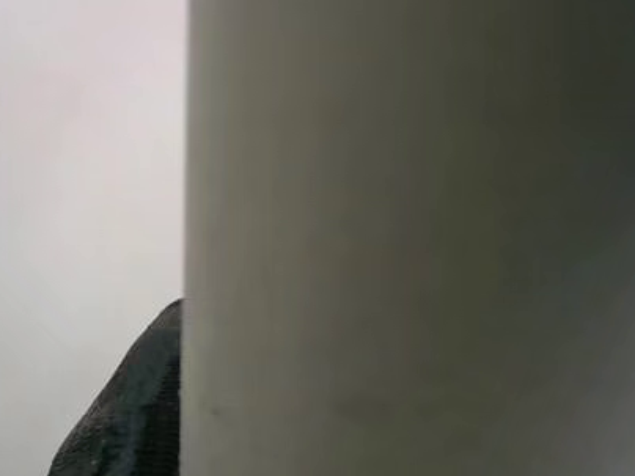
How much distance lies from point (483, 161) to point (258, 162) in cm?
3.0

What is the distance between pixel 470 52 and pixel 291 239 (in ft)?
0.095

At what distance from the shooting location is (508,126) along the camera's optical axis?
6.8cm

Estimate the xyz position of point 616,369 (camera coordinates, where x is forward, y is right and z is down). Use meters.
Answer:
(0.086, 0.039, 0.017)

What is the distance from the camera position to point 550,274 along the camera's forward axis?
7.2 centimetres

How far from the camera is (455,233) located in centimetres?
6.9

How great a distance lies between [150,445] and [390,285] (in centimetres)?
3.1

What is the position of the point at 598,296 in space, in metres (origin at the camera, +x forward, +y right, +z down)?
(0.078, 0.033, 0.007)

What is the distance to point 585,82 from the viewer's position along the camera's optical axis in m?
0.070

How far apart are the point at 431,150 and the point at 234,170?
0.032 meters

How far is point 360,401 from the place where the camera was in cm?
7.3

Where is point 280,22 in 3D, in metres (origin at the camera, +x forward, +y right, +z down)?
(0.088, -0.005, -0.029)

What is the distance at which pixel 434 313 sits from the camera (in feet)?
0.232

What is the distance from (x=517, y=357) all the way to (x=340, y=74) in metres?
0.038

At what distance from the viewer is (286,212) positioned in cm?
7.9

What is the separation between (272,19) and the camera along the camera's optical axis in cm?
9.1

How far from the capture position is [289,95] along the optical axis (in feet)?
0.270
